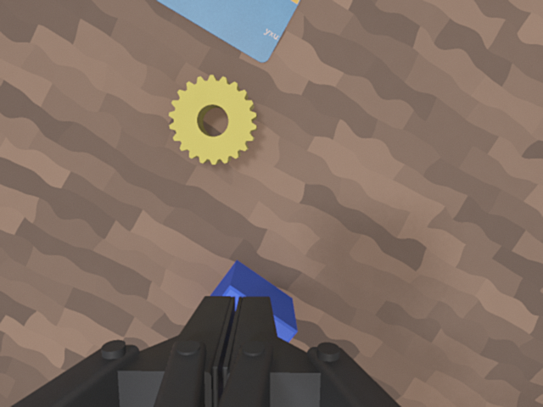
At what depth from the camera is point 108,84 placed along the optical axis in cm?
16.0

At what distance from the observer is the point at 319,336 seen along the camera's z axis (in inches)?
7.13

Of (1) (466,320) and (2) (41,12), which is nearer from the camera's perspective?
(2) (41,12)

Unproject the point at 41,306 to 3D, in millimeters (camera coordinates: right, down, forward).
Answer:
(-112, 50, 177)

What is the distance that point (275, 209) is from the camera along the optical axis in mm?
170

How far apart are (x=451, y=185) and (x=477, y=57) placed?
57 mm

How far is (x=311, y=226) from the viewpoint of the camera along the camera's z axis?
17.2 cm

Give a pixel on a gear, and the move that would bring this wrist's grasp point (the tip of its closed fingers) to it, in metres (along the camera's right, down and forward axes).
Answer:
(196, 113), offset (-0.021, -0.071, 0.041)

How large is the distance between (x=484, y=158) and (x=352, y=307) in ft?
0.31

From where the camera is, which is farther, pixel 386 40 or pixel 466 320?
pixel 466 320

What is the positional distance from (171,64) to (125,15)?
2.7 centimetres

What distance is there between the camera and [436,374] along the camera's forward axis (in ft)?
0.61

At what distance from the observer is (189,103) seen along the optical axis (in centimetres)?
14.8

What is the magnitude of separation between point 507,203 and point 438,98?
6.0 cm

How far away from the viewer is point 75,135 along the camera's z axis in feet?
0.54

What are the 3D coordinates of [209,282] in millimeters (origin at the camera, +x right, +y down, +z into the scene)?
(-30, 38, 176)

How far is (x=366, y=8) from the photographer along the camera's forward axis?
0.16 metres
